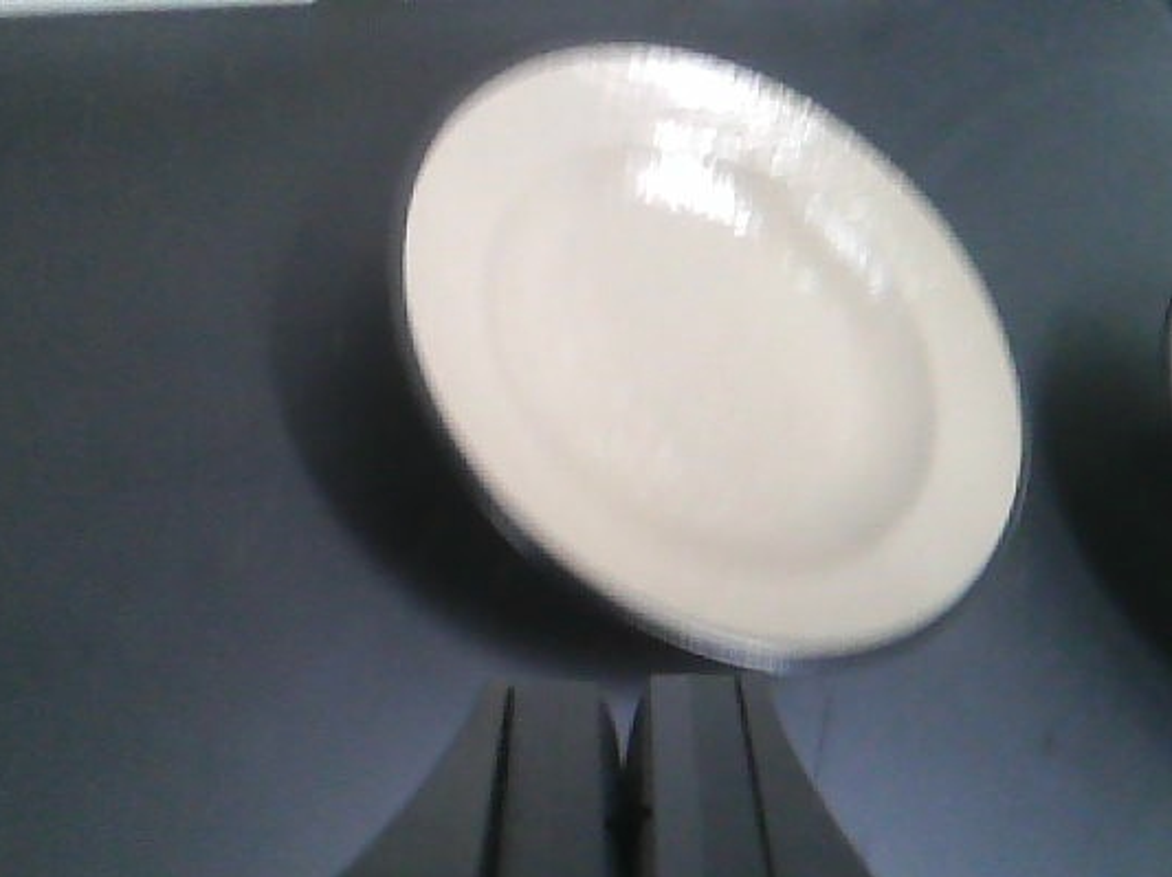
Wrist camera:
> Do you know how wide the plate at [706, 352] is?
0.210m
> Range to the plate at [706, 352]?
0.356m
